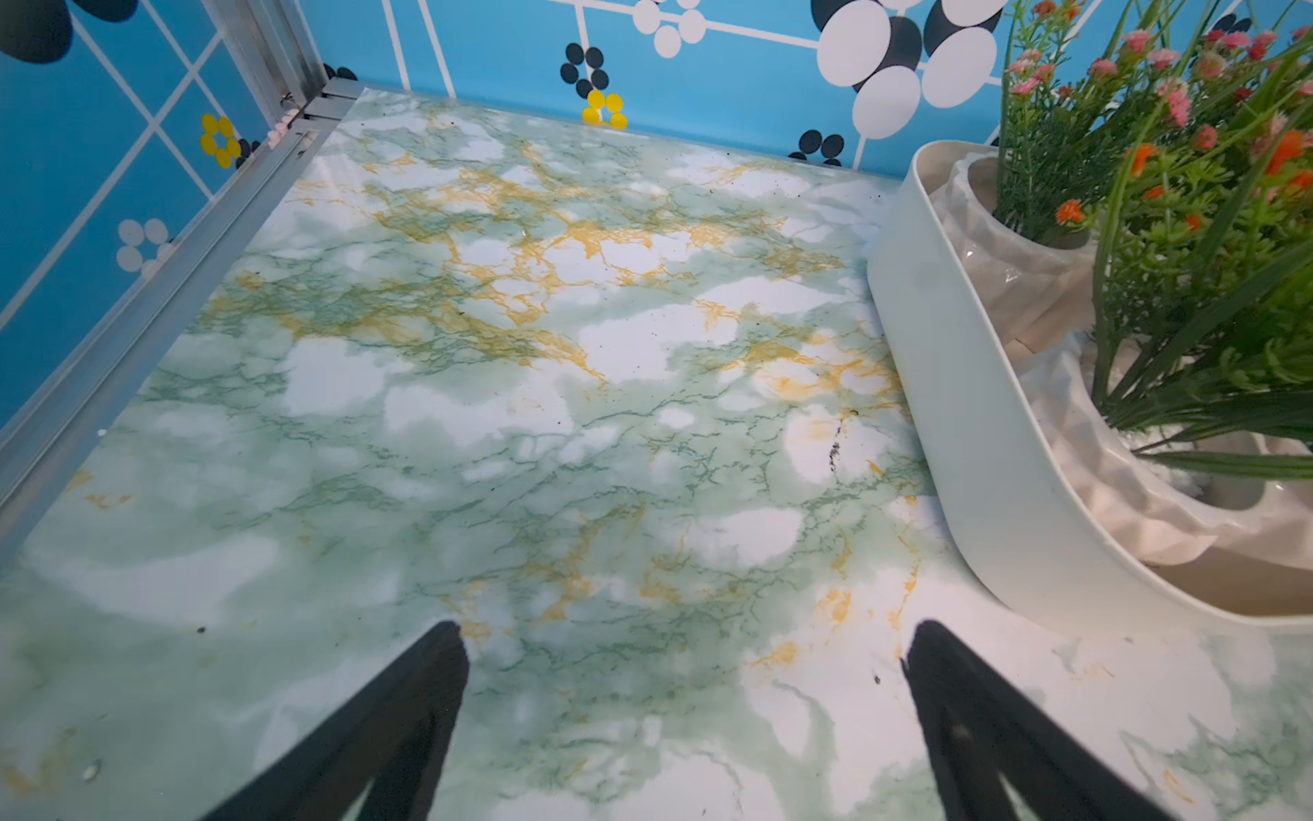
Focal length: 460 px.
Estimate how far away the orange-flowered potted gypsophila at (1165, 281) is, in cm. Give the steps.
Actual span ≈ 18.5 cm
Edges: (1165, 71), (1165, 564)
Apparent span = 564 - 71 = 493 px
Distance = focal length × actual span / apparent span = 460 × 18.5 / 493 = 17.3 cm
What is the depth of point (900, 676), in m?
0.190
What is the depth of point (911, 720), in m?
0.182
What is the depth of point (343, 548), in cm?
17.9
